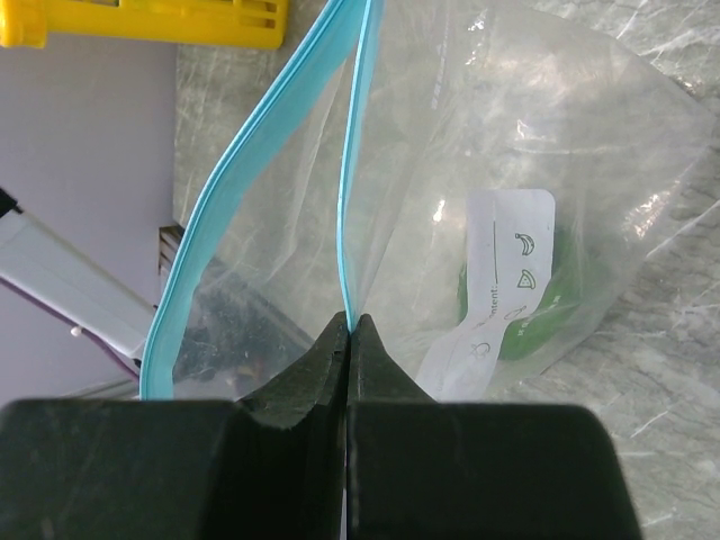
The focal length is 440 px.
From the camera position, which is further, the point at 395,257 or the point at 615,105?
the point at 395,257

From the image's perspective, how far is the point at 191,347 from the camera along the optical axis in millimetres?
522

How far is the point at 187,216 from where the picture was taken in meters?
0.704

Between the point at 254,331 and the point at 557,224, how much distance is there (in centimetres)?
41.8

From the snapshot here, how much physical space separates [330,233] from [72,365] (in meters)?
0.596

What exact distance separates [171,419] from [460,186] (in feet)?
1.090

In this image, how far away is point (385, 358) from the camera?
0.333 feet

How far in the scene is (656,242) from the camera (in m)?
0.260

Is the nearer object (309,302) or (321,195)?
(321,195)

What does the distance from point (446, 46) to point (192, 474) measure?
1.189ft

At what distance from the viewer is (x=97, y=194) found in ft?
2.214

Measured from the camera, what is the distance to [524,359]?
32.8 cm

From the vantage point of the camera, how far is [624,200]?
0.268m

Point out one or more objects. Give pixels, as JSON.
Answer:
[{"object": "teal-blue zipper strip", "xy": [351, 169]}]

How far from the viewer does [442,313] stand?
1.245 feet

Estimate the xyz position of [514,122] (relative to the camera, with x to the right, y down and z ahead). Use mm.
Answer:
(102, -102, 308)

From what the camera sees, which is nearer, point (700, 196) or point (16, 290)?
point (700, 196)

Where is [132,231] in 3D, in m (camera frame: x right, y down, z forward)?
(-0.397, -0.062, 0.738)
